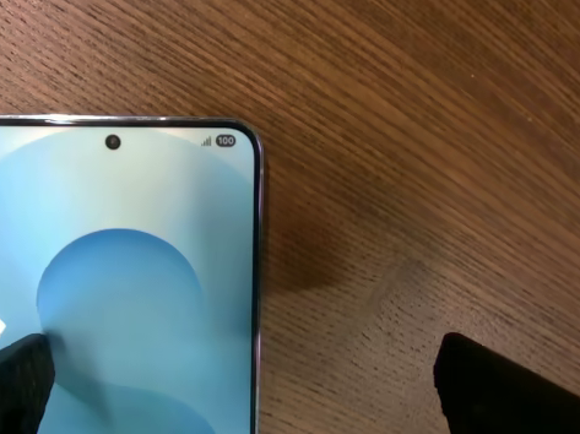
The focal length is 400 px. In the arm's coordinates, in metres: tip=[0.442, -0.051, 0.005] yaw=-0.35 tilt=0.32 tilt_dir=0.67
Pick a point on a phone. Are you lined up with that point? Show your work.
Phone: pixel (110, 275)
Going straight down, the gripper lands at: (236, 333)
Offset right in the image ≈ -0.031 m
Offset up in the image ≈ 0.017 m
Image right, in the arm's axes = (cos(yaw), sin(yaw)) = (cos(-0.35), sin(-0.35)) = (0.939, -0.343)
Image up, in the arm's axes = (-sin(yaw), cos(yaw)) = (0.343, 0.939)
Move = offset right × image right + offset up × image up = -0.031 × (0.939, -0.343) + 0.017 × (0.343, 0.939) = (-0.023, 0.027) m
Goal = tip + move = (0.442, -0.051) + (-0.023, 0.027) = (0.419, -0.024) m
Distance to move = √((-0.023)² + 0.027²) = 0.035 m
Lined up (within 0.02 m)? 0.035 ≥ 0.02, so no
